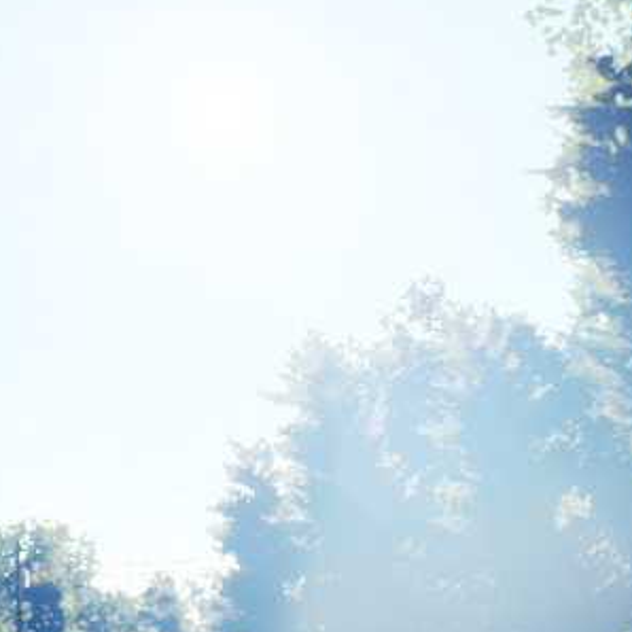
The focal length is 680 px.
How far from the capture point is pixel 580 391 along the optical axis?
35730 millimetres

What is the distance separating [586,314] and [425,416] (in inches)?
1020

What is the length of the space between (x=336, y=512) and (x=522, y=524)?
17.5 feet

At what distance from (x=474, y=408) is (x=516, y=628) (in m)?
5.12

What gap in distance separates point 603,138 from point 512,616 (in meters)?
11.0

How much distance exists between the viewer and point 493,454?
51.2 feet

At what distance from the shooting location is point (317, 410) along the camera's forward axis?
67.0 feet

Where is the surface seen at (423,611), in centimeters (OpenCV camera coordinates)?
(277, 763, 1653)

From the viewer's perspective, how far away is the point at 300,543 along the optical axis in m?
19.0

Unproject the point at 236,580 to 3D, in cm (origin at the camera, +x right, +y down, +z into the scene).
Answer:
(-234, 800, 1982)

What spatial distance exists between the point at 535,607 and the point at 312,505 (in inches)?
269

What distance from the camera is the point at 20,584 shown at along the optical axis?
2857cm

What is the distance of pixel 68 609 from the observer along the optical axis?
2068 inches

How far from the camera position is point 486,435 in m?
15.4

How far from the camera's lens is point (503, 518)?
48.1ft

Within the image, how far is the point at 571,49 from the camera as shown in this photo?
16.2 meters

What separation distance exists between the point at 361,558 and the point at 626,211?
35.6 feet

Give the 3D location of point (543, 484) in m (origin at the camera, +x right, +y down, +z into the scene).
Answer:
(5.03, 3.75, 14.26)
